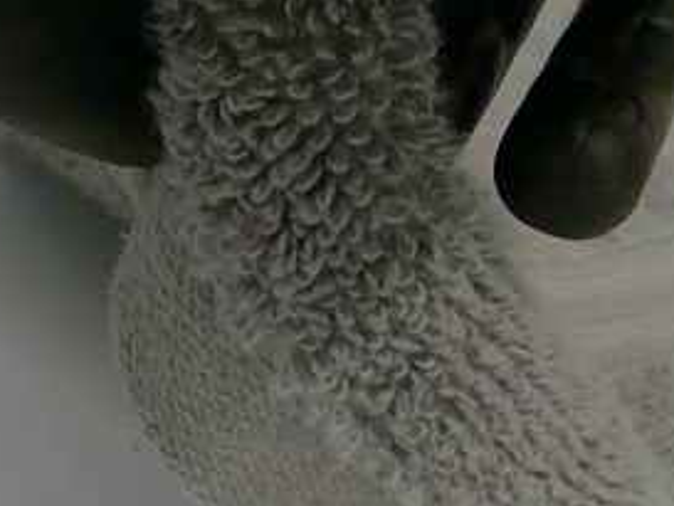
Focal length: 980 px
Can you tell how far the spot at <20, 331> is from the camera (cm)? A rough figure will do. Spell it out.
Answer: Seventeen centimetres
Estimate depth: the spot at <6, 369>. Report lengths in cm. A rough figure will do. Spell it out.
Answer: Seventeen centimetres
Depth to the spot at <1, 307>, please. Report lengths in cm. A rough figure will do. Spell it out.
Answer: Seventeen centimetres
